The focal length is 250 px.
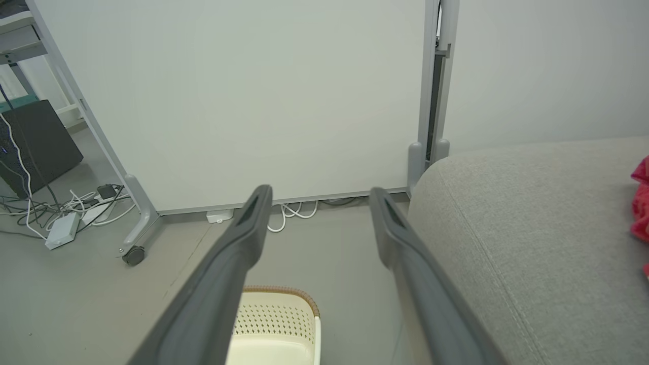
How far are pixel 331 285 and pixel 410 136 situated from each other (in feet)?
1.577

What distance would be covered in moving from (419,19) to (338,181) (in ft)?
1.625

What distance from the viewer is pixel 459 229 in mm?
325

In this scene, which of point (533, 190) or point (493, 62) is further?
point (493, 62)

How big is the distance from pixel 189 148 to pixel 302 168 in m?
0.361

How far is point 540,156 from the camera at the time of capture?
1.258 ft

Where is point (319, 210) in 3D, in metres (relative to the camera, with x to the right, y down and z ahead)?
(-0.011, 0.109, 0.920)

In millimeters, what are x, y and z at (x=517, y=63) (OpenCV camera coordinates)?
(501, -300, 611)

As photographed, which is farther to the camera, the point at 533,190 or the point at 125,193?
the point at 125,193

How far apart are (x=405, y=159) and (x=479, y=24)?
387mm

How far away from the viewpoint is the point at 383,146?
75.4 cm

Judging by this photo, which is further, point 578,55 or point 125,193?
point 125,193

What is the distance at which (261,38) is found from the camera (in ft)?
1.988

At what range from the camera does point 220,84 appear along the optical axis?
0.667m

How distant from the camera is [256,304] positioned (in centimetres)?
50.3

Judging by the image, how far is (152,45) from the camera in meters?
0.619

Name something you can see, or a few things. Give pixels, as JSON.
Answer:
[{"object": "bright red soft clothing", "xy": [640, 202]}]

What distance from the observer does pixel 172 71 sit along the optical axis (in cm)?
65.1
